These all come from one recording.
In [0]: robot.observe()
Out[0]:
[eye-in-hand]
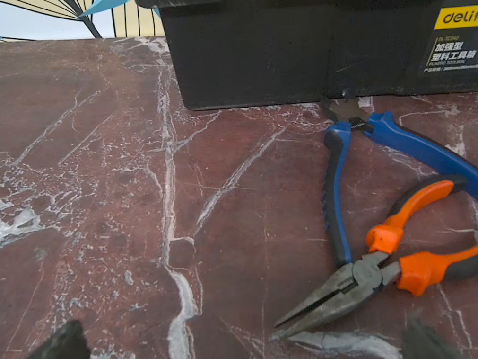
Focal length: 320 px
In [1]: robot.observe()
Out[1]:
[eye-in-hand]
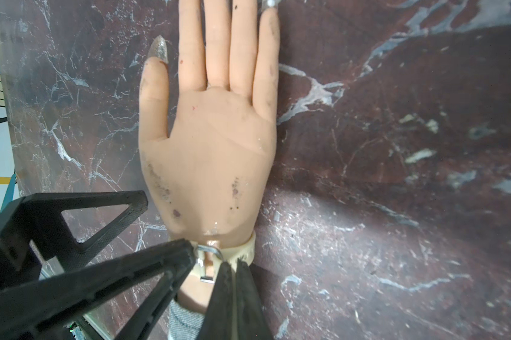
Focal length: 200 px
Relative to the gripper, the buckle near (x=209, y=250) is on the left.
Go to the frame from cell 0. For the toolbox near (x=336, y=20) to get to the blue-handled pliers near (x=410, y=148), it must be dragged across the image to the right.
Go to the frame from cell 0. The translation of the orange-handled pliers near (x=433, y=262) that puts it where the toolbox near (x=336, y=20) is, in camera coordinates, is 4 centimetres left, 15 centimetres up and 6 centimetres forward.
